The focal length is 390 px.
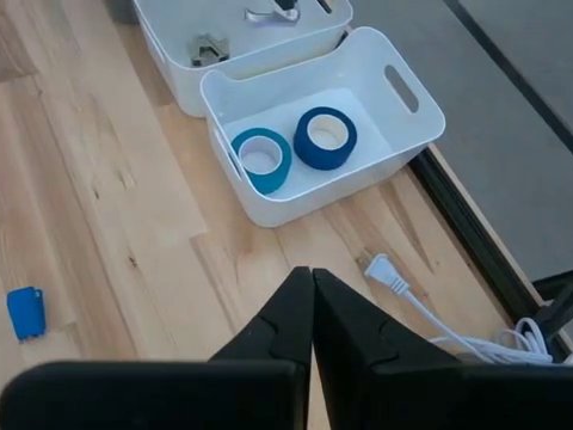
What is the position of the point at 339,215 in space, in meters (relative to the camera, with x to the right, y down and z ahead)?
(0.053, 0.001, 0.392)

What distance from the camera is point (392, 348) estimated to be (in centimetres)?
6.2

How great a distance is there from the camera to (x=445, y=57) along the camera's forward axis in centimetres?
172.0

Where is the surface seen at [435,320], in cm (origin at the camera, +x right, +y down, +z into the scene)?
(12.5, 8.9, 32.9)

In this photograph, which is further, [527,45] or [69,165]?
[527,45]

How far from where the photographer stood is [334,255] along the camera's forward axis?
1.229 ft

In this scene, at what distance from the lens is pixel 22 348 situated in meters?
0.299

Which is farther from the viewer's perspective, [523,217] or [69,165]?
[523,217]

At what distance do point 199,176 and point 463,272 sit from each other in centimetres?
27.9

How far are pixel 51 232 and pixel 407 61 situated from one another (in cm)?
166.5

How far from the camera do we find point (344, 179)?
0.323 meters

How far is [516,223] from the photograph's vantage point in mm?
1424

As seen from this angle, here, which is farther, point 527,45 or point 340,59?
point 527,45

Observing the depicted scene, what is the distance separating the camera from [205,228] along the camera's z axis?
363mm

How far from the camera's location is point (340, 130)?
1.306 feet

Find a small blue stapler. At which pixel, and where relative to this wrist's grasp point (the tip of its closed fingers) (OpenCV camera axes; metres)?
(25, 313), offset (-0.210, 0.057, 0.184)

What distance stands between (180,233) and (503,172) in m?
1.492

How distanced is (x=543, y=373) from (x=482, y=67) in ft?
6.598
